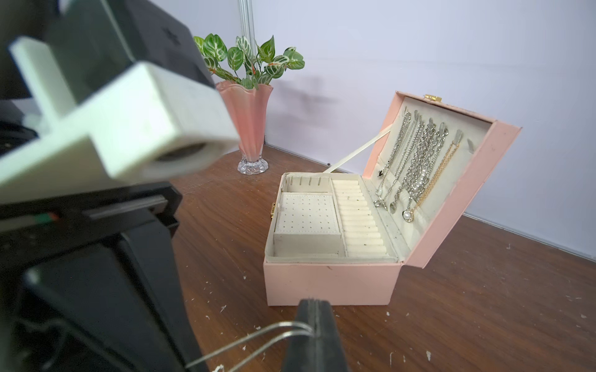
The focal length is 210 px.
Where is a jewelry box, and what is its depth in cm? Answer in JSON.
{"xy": [340, 245], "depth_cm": 30.6}
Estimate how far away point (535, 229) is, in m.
0.442
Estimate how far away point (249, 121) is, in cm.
55.7
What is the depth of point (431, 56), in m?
0.462
